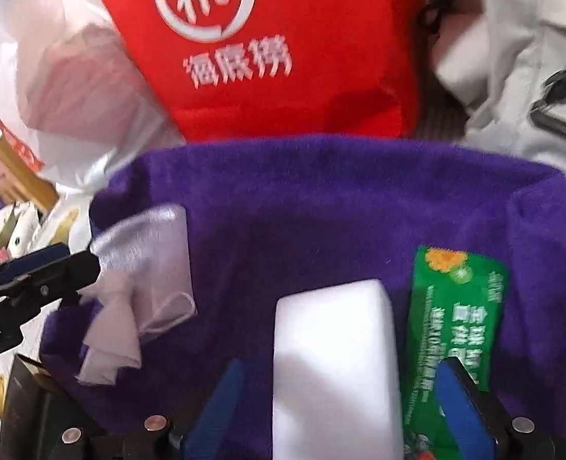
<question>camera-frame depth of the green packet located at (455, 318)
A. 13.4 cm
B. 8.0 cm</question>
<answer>A. 13.4 cm</answer>
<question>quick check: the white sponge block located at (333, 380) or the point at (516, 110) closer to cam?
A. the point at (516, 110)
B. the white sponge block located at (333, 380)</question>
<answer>B. the white sponge block located at (333, 380)</answer>
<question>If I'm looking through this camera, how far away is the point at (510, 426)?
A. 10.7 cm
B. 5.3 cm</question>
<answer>B. 5.3 cm</answer>
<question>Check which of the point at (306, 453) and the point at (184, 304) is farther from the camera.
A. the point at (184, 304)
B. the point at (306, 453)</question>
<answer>A. the point at (184, 304)</answer>
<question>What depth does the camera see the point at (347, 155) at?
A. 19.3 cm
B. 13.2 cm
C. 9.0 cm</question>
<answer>A. 19.3 cm</answer>
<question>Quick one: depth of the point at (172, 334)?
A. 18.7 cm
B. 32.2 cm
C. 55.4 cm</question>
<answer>A. 18.7 cm</answer>
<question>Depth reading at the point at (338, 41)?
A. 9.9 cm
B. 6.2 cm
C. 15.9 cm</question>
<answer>C. 15.9 cm</answer>
